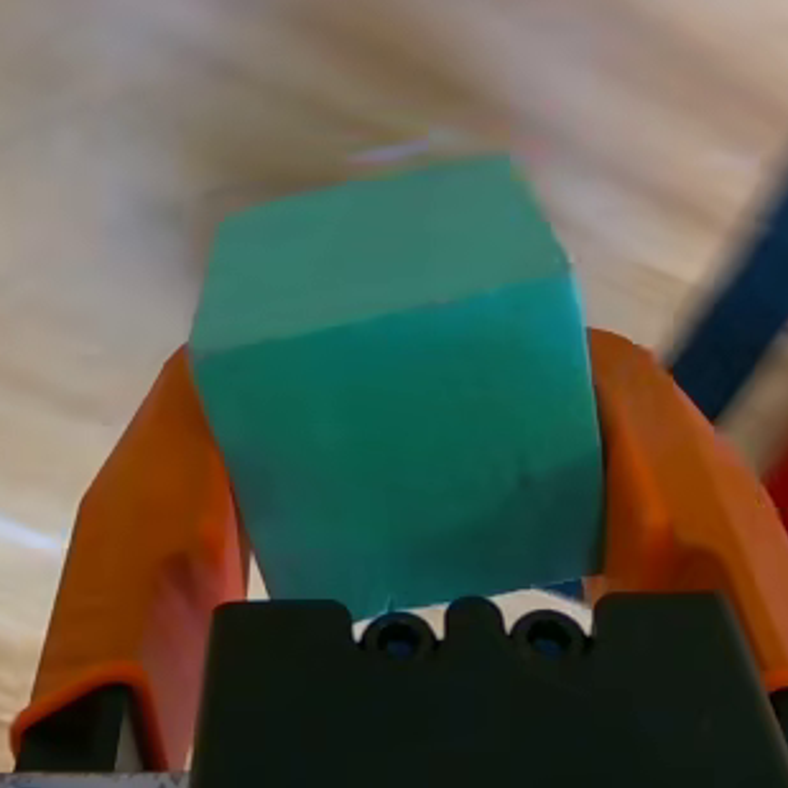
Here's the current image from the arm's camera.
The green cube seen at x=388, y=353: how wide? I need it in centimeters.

Close to 4.2 cm.

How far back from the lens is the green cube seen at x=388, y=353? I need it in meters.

The camera is 0.107 m from the green cube seen at x=388, y=353.

